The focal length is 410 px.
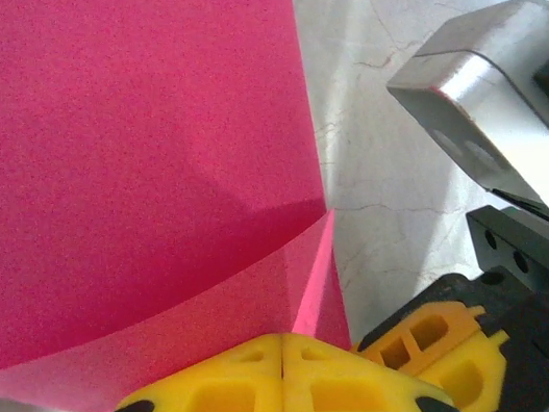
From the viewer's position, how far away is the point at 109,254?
7.7cm

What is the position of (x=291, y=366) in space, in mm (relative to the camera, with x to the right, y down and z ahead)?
(3, 29, 74)

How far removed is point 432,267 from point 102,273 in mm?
140

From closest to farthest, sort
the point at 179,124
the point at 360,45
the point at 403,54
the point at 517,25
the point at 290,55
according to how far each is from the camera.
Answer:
the point at 517,25
the point at 179,124
the point at 290,55
the point at 360,45
the point at 403,54

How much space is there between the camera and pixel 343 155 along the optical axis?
0.134 m

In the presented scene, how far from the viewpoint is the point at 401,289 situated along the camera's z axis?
15.5 cm

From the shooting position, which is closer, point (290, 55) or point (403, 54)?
point (290, 55)

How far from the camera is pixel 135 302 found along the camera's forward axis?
0.079 metres

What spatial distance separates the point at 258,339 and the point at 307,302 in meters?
0.019

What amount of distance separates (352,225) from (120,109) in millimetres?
82

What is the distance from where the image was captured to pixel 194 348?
0.078 metres

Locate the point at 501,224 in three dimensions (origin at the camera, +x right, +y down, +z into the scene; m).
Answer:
(0.071, 0.006, 0.127)

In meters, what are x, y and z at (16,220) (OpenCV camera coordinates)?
(-0.043, 0.002, 0.068)

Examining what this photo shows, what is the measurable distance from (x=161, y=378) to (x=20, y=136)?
1.94 inches

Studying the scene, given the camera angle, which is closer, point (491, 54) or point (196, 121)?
point (491, 54)

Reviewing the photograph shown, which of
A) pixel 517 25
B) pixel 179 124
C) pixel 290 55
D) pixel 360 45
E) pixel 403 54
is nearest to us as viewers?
pixel 517 25

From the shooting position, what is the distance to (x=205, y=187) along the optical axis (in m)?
0.094

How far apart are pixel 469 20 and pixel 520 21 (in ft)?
0.064

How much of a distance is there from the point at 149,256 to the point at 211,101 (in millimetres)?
40

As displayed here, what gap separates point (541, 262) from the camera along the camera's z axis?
104 millimetres

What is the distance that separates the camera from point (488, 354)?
9.0 centimetres

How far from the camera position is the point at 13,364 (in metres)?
0.066

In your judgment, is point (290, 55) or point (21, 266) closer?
point (21, 266)
